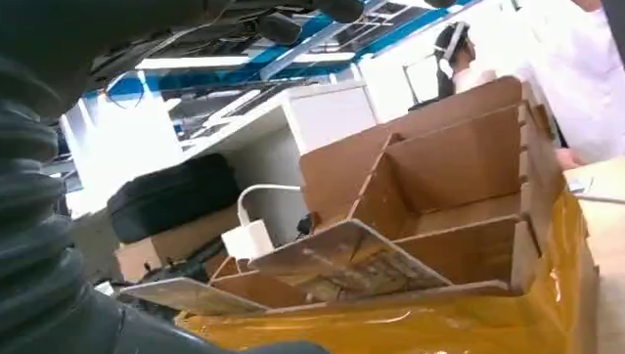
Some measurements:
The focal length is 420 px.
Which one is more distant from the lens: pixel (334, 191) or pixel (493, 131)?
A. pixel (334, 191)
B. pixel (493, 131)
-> A
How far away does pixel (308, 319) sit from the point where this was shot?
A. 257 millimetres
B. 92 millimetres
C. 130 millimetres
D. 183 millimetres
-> D
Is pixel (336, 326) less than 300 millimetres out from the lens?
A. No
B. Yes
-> B
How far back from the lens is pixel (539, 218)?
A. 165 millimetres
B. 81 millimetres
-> A
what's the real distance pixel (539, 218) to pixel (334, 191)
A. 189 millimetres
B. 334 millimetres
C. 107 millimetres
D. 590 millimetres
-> A
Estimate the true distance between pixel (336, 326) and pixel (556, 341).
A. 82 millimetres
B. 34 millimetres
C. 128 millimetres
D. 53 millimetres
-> A
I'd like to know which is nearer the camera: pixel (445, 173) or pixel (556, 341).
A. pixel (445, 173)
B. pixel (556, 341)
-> B
